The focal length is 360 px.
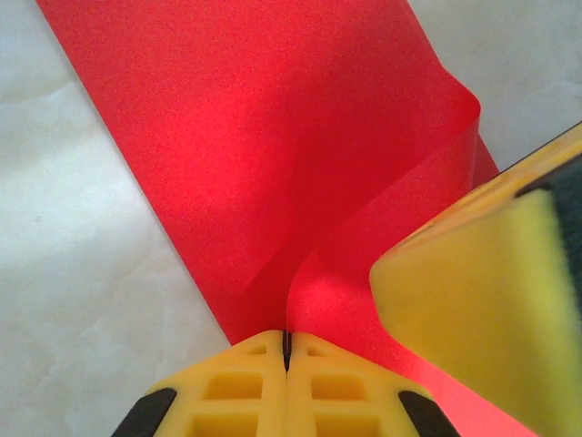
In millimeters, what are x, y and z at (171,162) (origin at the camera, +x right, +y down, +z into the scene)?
(-30, -16, 95)

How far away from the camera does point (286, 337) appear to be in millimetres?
87

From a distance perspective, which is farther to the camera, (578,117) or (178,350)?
(578,117)

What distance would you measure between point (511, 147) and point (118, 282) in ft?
0.41

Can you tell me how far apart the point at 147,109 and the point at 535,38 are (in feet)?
0.43

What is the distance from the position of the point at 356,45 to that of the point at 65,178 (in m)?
0.09

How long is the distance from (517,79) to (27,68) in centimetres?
14.7

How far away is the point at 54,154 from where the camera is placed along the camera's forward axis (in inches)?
3.56

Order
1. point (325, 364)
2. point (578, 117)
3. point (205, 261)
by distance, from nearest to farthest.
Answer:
point (325, 364), point (205, 261), point (578, 117)

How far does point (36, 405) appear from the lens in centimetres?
8.5

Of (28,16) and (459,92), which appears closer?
(28,16)

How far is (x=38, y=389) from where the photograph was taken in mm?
85

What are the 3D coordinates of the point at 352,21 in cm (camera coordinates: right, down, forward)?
(2.1, -6.1, 10.8)

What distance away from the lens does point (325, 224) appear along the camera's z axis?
0.334 ft

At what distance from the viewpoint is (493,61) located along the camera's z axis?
0.12m

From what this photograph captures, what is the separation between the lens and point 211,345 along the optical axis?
94 mm

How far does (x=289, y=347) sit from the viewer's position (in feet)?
0.27

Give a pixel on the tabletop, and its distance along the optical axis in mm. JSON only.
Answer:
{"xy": [73, 273], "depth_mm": 89}
